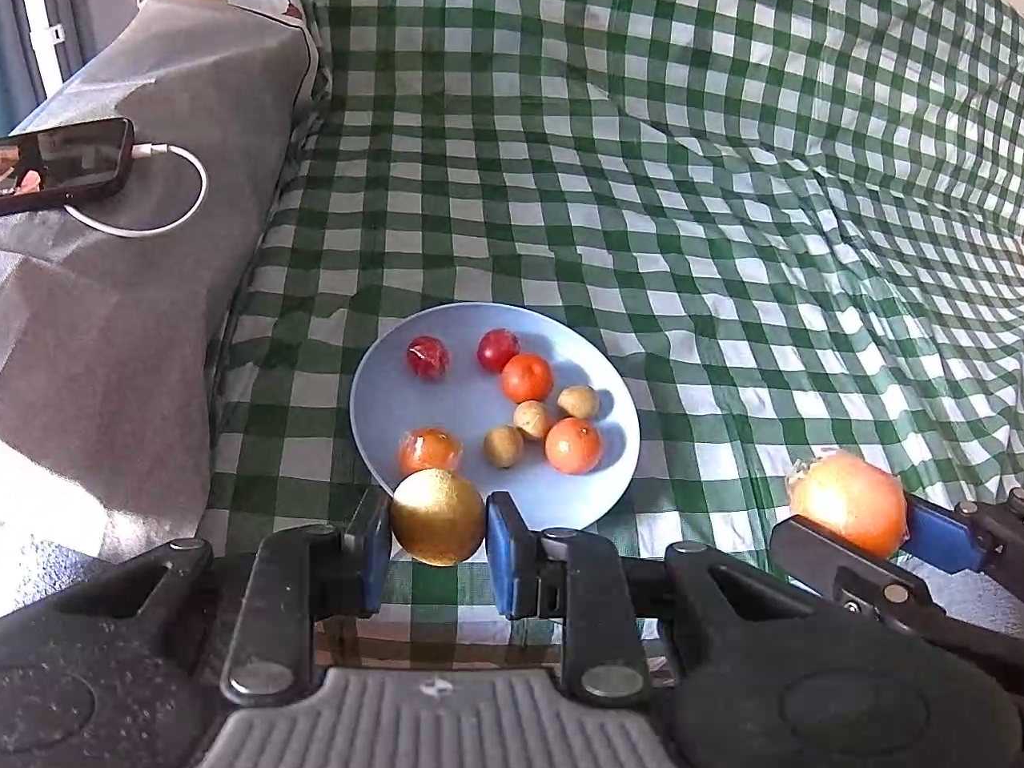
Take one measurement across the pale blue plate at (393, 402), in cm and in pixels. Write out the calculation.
Real size ≈ 19.7 cm
Edges: (355, 373), (638, 447)
Apparent size = √((638 - 355)² + (447 - 373)²) = 293 px
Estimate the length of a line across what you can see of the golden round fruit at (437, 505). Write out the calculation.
Real size ≈ 2.3 cm
Edges: (437, 469), (437, 565)
Apparent size = 565 - 469 = 96 px
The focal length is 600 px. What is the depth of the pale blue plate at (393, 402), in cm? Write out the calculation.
Depth = focal length × real size / apparent size = 600 × 19.7 / 293 = 40.3 cm
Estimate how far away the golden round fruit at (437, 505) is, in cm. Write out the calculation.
Depth = focal length × real size / apparent size = 600 × 2.3 / 96 = 14.4 cm
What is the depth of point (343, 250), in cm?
51.2
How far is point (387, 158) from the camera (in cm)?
61.1
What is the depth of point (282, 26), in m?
0.503
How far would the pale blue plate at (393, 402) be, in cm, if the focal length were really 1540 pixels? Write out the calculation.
Depth = focal length × real size / apparent size = 1540 × 19.7 / 293 = 103.5 cm
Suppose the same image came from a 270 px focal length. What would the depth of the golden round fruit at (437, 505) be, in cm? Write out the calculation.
Depth = focal length × real size / apparent size = 270 × 2.3 / 96 = 6.5 cm
